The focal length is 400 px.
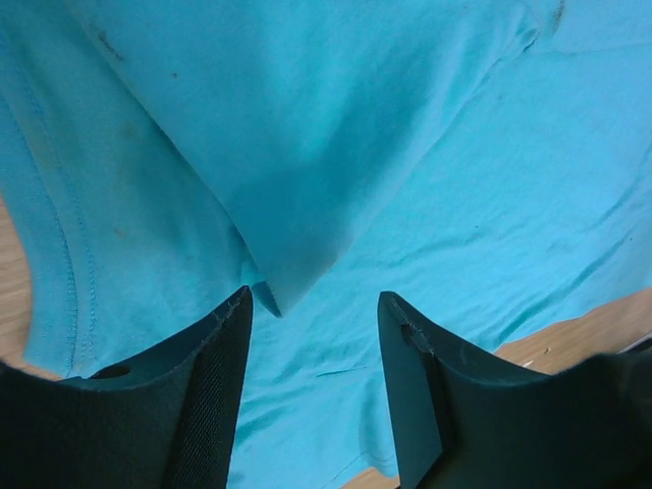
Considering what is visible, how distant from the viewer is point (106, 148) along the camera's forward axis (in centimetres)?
13.8

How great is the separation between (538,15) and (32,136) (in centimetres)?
21.9

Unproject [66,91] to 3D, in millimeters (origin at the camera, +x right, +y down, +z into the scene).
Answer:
(-83, -49, 126)

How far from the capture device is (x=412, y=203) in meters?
0.218

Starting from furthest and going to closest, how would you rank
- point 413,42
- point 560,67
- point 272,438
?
point 272,438
point 560,67
point 413,42

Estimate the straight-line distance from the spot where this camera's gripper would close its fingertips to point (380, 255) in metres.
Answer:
0.085

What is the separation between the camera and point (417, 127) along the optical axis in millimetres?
169

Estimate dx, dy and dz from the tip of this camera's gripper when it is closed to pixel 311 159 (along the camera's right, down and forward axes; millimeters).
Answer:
(-3, -54, 15)

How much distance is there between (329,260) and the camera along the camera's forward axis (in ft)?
0.587

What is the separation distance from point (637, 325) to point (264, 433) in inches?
19.72

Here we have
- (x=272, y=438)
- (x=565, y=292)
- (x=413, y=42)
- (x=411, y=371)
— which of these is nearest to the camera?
(x=411, y=371)

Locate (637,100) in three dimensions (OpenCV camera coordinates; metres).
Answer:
(0.208, -0.098, 0.265)

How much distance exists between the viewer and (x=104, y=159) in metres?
0.140

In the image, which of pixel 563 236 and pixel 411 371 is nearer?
pixel 411 371

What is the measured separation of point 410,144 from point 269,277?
83 mm

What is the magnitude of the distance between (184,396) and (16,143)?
11.0 centimetres

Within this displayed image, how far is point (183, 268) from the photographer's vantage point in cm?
17.4

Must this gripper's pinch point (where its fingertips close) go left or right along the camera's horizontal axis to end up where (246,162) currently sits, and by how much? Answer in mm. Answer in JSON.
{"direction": "left", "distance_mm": 28}

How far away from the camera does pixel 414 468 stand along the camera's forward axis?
0.094 meters

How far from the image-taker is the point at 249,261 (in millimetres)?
184

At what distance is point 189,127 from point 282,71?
3.9cm

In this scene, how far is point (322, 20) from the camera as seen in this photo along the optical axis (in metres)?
0.142

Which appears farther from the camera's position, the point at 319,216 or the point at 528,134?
the point at 528,134

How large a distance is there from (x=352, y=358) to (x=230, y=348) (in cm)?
16.4

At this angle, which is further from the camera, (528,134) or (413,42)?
(528,134)

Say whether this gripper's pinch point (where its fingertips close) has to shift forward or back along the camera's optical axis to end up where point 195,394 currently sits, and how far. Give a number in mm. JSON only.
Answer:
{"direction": "back", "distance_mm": 72}

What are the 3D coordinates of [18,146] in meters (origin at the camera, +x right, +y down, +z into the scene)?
(-0.099, -0.032, 0.127)
